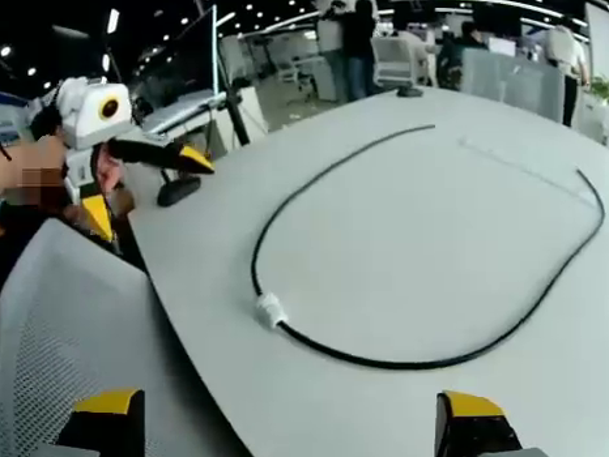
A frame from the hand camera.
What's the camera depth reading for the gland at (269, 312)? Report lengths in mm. 240
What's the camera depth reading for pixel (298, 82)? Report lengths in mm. 4225
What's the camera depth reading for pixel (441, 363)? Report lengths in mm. 178
